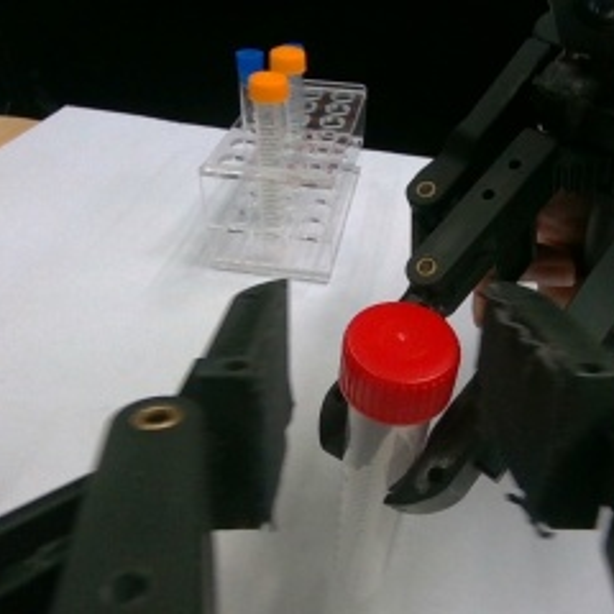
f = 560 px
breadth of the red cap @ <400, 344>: 0.8in.
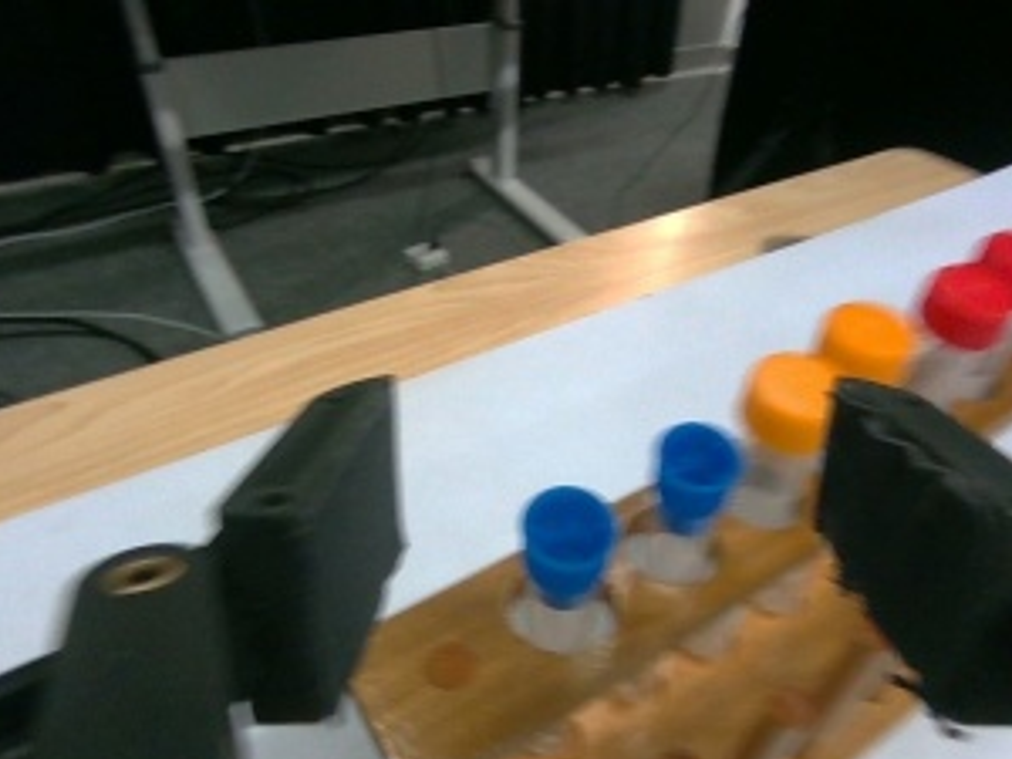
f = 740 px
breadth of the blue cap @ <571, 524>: 0.6in.
